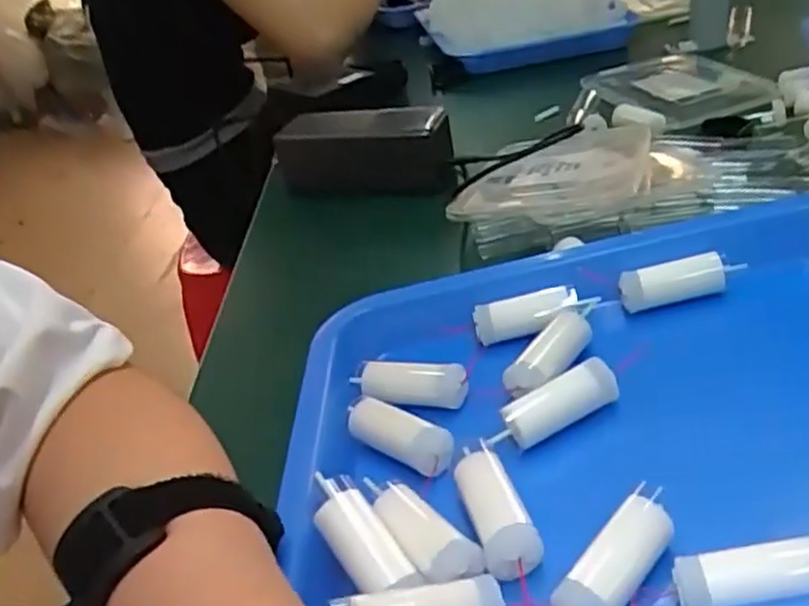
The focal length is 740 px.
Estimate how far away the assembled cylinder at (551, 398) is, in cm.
31.5
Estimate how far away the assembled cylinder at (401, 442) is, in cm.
32.4
